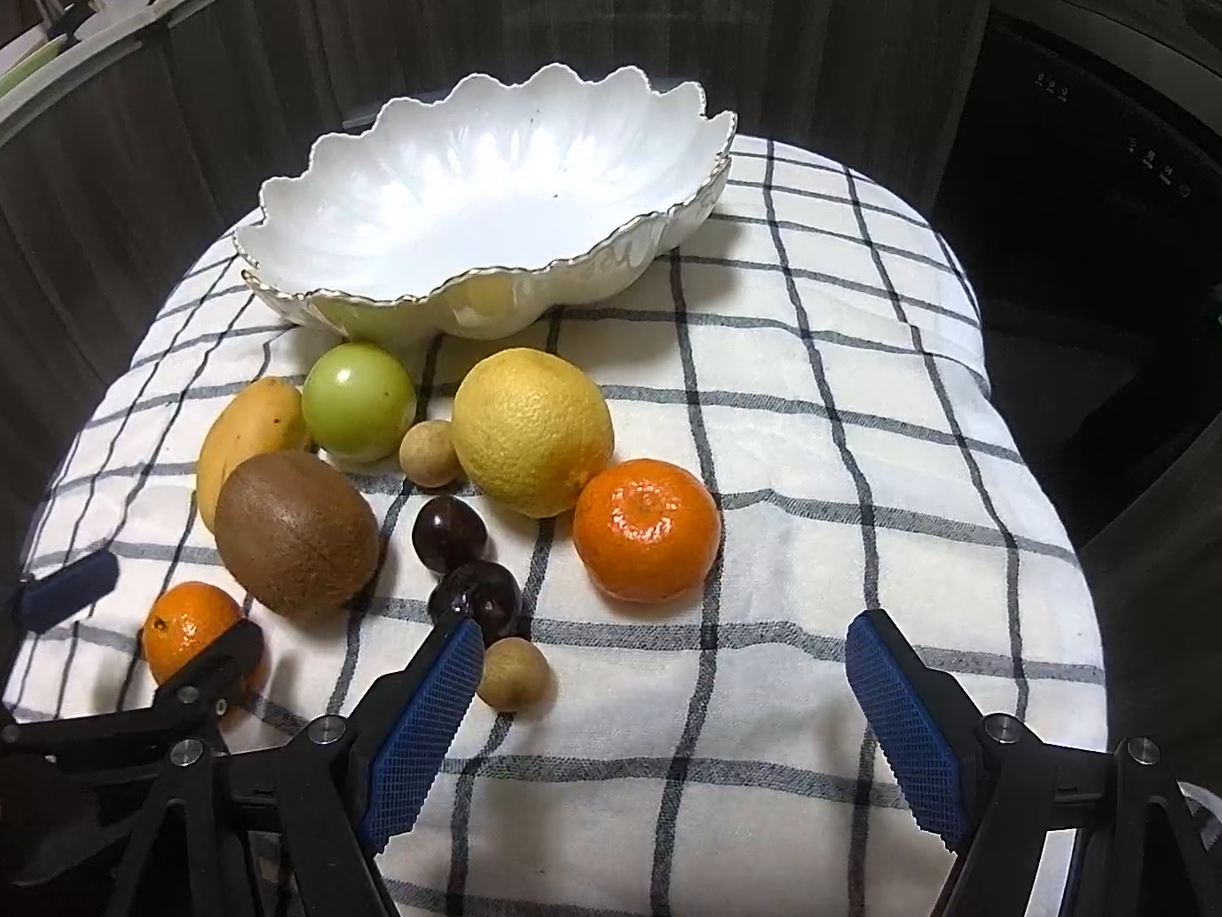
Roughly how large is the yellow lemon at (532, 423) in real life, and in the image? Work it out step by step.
True size ≈ 5.0 cm
Endpoints: (481, 488), (576, 369)
Apparent size = √((576 - 481)² + (488 - 369)²) = 152 px
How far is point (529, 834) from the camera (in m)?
0.132
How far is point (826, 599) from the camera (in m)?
0.180
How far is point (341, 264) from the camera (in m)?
0.278
